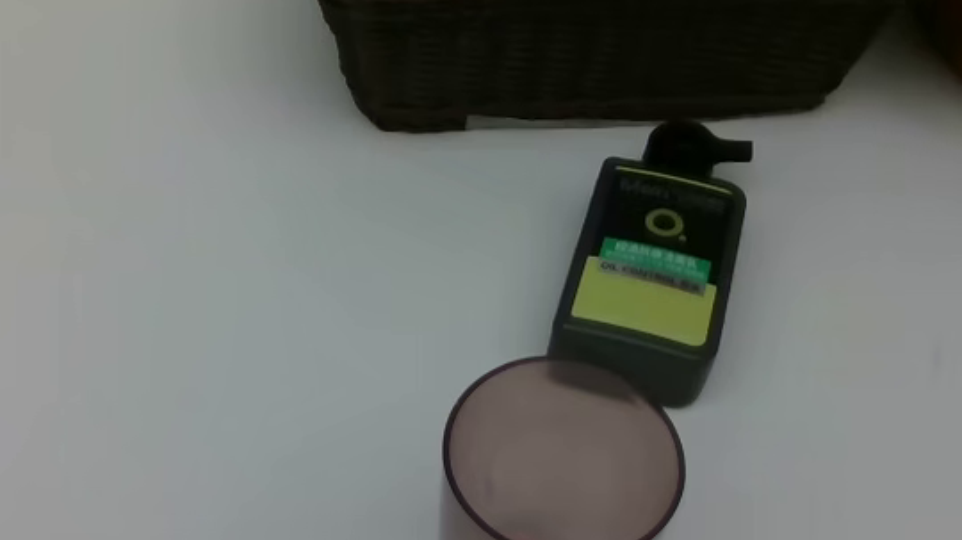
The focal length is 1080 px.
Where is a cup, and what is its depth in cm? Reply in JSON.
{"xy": [563, 462], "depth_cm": 36.1}
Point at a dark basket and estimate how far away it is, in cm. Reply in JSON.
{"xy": [456, 25], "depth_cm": 47.4}
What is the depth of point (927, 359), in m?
0.460
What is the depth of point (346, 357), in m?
0.455
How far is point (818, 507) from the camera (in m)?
0.417
